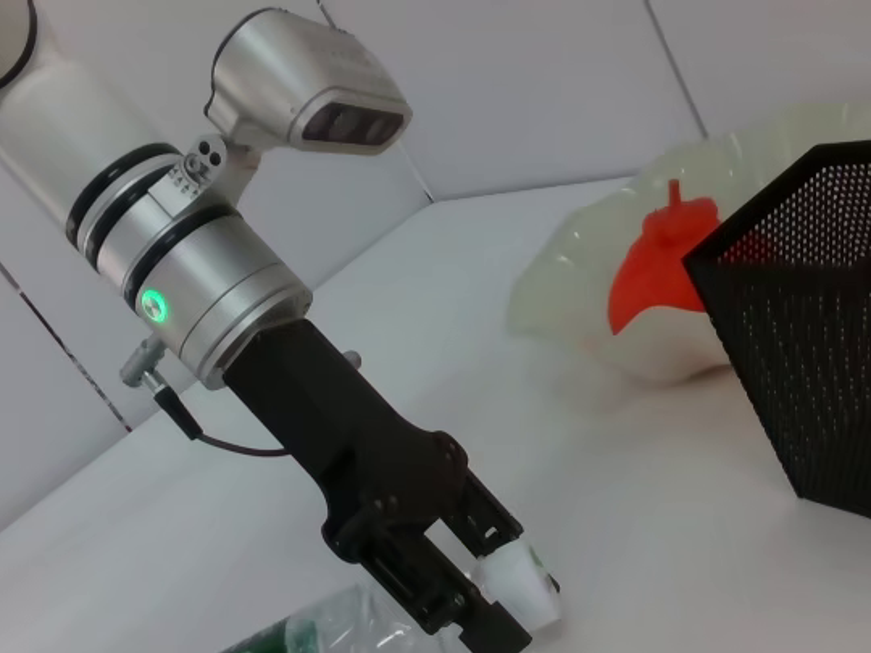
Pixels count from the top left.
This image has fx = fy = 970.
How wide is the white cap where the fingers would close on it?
I'd estimate 2.0 cm.

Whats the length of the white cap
That's around 3.1 cm.

